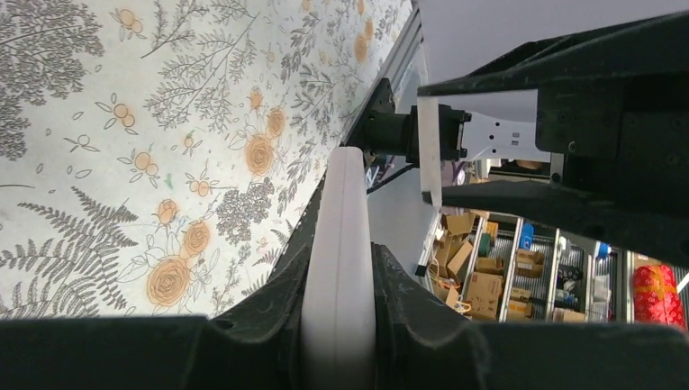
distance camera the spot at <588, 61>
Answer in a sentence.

The depth of the spot at <588, 61> is 15.5 cm.

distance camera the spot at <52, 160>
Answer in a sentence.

The depth of the spot at <52, 160> is 22.9 cm.

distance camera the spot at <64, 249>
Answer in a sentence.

The depth of the spot at <64, 249> is 24.0 cm.

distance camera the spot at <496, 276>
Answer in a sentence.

The depth of the spot at <496, 276> is 391.7 cm.

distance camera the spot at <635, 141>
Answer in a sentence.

The depth of the spot at <635, 141> is 17.2 cm.

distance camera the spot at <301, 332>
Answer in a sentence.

The depth of the spot at <301, 332> is 8.1 cm.

